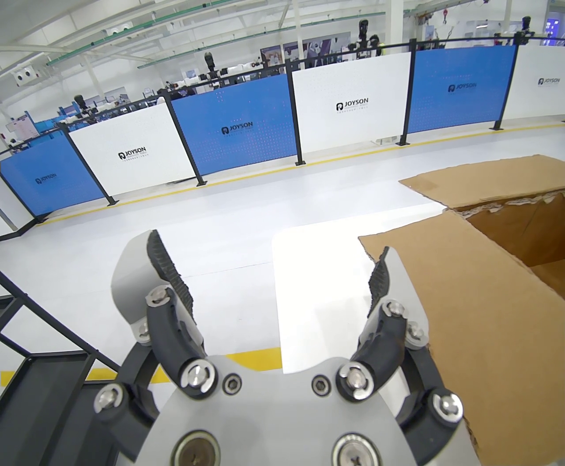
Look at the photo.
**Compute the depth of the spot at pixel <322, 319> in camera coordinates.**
0.344 metres

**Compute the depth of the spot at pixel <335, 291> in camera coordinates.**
0.384 metres

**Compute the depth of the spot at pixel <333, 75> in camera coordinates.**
2.317 metres

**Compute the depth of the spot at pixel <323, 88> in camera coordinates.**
2.393 metres

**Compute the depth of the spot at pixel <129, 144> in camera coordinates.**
2.603 metres

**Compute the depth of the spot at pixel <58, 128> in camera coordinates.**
2.423 metres

